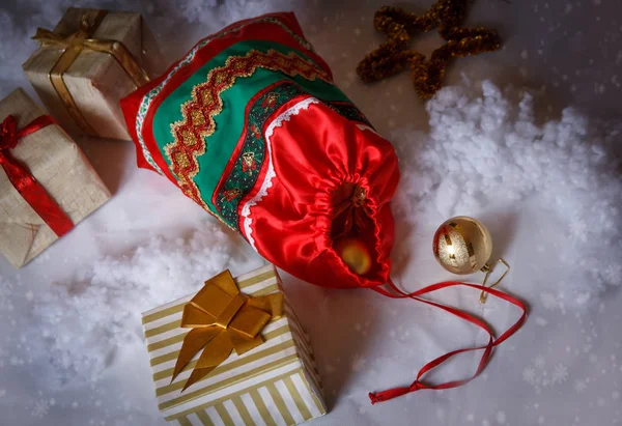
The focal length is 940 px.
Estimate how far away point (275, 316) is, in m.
0.808
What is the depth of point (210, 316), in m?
0.814
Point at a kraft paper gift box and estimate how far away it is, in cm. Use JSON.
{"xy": [92, 68], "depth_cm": 97.0}
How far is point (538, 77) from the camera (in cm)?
98.4
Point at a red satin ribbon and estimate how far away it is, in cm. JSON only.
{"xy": [454, 352], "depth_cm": 85.6}
